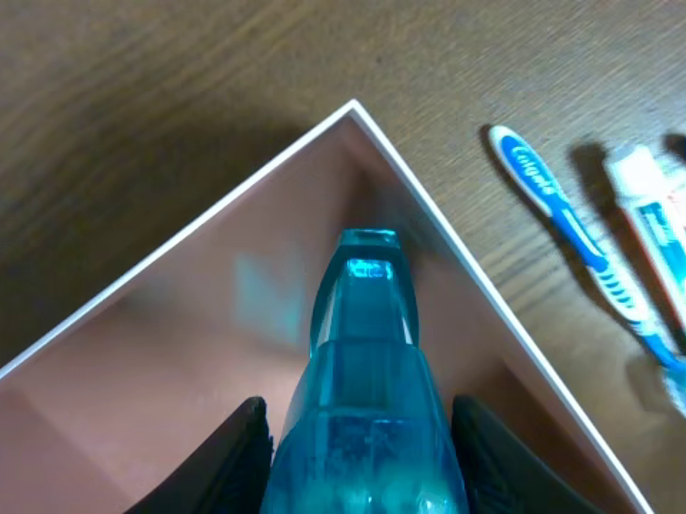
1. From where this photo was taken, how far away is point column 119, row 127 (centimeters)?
20.3
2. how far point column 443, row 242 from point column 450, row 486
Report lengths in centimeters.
15.1
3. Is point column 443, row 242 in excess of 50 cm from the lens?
No
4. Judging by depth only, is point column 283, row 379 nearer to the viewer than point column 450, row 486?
No
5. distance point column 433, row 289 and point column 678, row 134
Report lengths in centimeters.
13.9
